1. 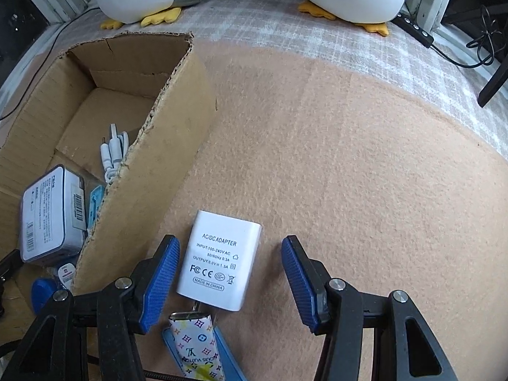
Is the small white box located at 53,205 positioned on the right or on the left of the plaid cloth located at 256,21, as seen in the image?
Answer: Left.
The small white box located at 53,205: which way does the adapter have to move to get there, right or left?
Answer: Left.
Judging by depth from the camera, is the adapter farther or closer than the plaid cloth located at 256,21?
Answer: Closer.
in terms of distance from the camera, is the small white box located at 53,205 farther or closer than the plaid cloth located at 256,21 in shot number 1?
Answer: Closer.
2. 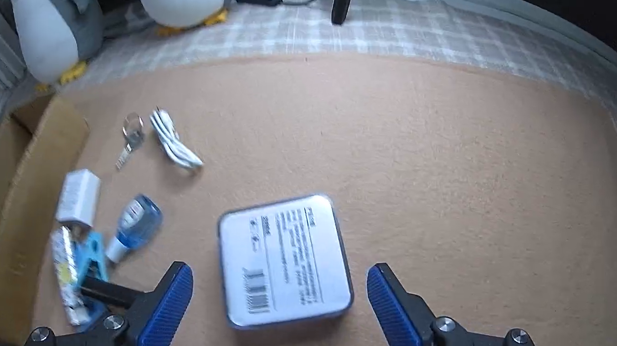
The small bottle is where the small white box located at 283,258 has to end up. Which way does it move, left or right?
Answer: Left.
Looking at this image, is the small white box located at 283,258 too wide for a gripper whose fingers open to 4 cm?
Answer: Yes.
